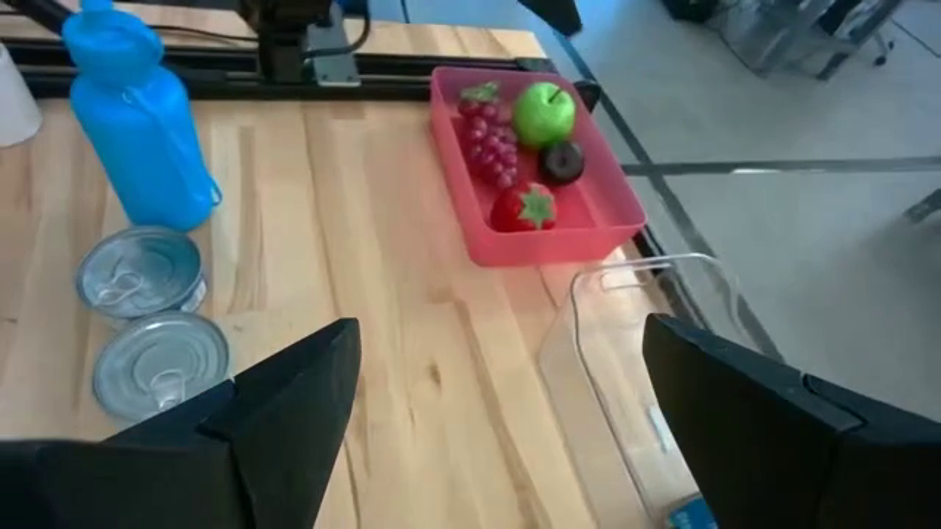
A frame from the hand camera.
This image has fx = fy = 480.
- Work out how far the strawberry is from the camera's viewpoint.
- 47.8 cm
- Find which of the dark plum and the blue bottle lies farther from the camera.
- the dark plum
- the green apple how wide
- 7.6 cm
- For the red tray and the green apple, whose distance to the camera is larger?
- the green apple
